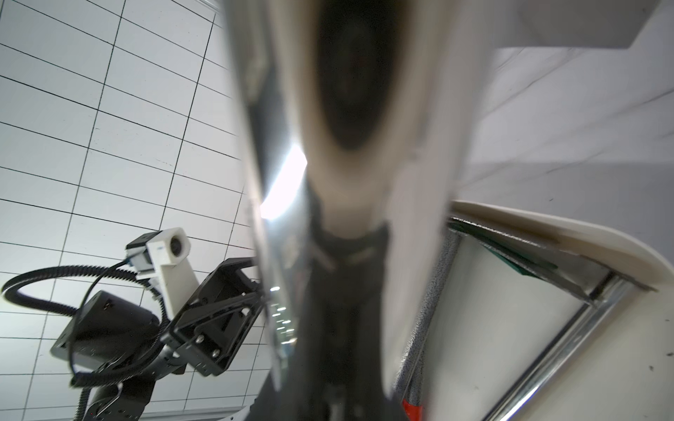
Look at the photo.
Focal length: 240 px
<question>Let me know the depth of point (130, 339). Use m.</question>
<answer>roughly 0.259 meters</answer>
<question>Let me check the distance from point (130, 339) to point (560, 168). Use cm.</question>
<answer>roughly 50.7 centimeters</answer>
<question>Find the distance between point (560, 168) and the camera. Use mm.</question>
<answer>roughly 261 millimeters</answer>
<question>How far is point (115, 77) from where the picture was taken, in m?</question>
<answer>roughly 0.533 meters</answer>
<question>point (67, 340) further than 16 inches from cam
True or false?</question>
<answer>false</answer>
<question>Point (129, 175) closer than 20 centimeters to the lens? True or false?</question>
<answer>false</answer>
